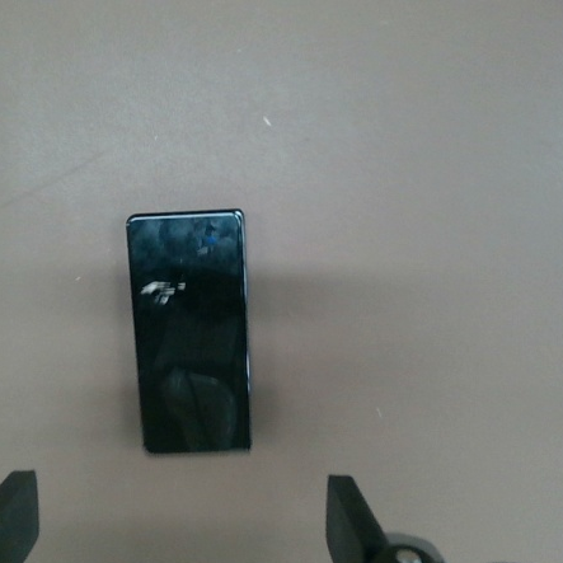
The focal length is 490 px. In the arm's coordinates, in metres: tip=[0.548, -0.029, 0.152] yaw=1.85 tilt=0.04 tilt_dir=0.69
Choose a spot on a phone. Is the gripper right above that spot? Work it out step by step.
Phone: at (188, 332)
Where the gripper would land: (195, 365)
Offset right in the image ≈ -0.003 m
Offset up in the image ≈ 0.021 m
Image right, in the arm's axes = (cos(yaw), sin(yaw)) = (cos(1.85), sin(1.85)) = (-0.276, 0.961)
Image up, in the arm's axes = (-sin(yaw), cos(yaw)) = (-0.961, -0.276)
Move = offset right × image right + offset up × image up = -0.003 × (-0.276, 0.961) + 0.021 × (-0.961, -0.276) = (-0.019, -0.009) m
Target = tip + move = (0.548, -0.029) + (-0.019, -0.009) = (0.529, -0.038) m
Distance to move = √((-0.019)² + (-0.009)²) = 0.021 m
Lined up (within 0.02 m)? 0.021 ≥ 0.02, so no
